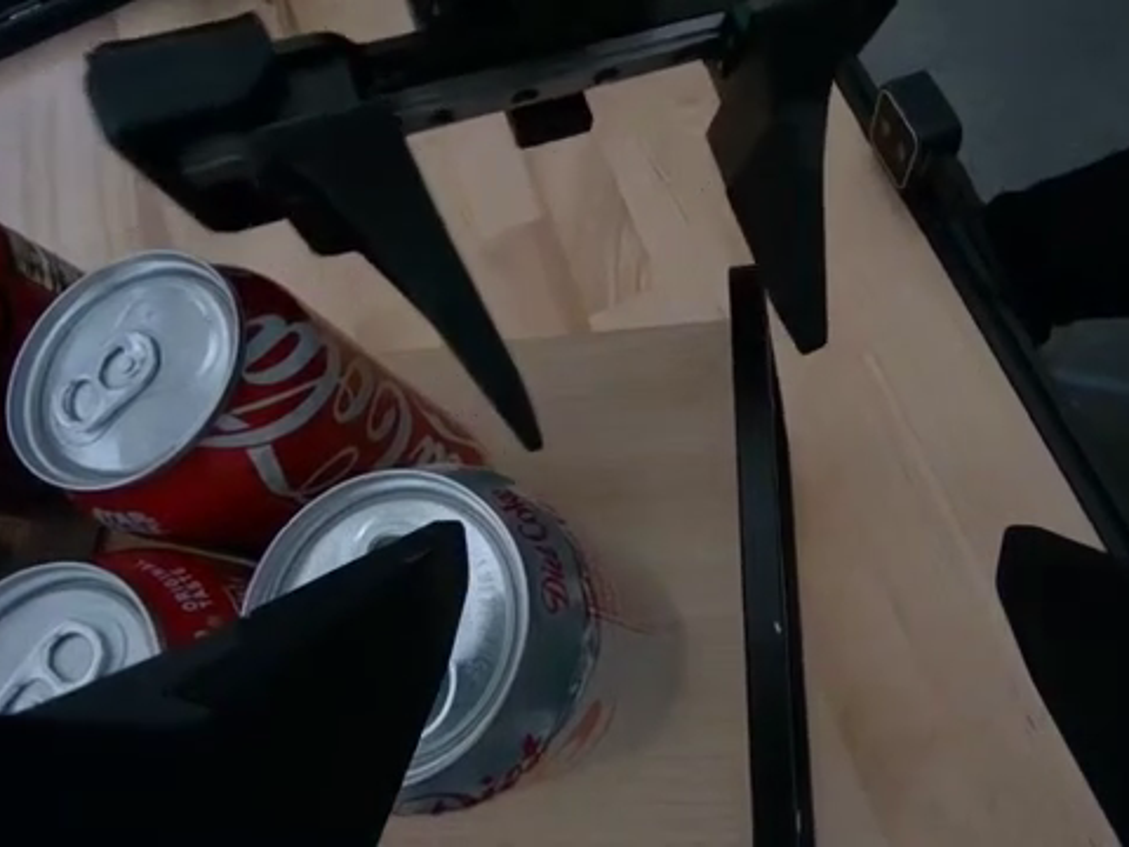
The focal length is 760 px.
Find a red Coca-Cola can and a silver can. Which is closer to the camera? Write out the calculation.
Red Coca-Cola can: at (198, 403), depth ≈ 14.9 cm
Silver can: at (506, 709), depth ≈ 12.1 cm
Comparison: 12.1 < 14.9
Closer: silver can
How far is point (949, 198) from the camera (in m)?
0.41
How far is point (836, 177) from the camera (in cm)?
44.9
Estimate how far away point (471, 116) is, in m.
0.17
